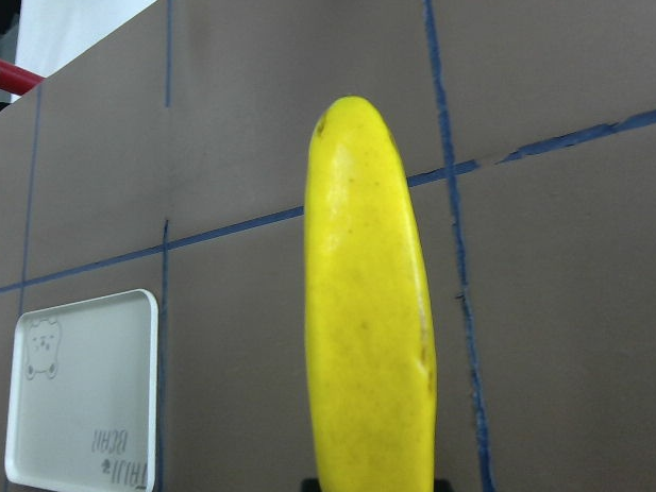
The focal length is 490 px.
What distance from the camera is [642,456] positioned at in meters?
0.328

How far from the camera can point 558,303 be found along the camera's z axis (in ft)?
1.224

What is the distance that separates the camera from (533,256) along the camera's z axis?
15.30 inches

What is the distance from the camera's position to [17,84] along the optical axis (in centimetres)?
113.6

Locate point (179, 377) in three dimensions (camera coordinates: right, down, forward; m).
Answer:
(-0.183, 0.162, 0.607)

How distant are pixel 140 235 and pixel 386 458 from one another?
0.646 meters

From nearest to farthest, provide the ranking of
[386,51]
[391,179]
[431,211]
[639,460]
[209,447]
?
[391,179] < [639,460] < [431,211] < [386,51] < [209,447]

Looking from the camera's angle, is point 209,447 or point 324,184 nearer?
point 324,184

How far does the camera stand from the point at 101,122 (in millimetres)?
812

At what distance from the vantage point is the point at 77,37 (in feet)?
3.720

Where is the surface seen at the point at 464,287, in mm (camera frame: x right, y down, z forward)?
(115, 35, 417)

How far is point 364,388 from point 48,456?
810 millimetres

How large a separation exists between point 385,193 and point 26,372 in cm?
89.4

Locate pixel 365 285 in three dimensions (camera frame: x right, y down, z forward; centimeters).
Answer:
(1.0, 1.0, 12.9)

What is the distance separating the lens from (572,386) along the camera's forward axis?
359 millimetres

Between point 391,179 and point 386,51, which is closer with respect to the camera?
point 391,179

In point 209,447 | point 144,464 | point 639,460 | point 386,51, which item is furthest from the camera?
point 144,464

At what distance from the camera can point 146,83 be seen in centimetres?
75.3

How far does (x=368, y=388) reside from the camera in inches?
4.84

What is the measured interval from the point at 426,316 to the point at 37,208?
0.955 metres

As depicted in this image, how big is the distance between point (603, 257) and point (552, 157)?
0.290 ft

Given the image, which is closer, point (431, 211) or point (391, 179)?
point (391, 179)

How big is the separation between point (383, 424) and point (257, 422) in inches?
17.17
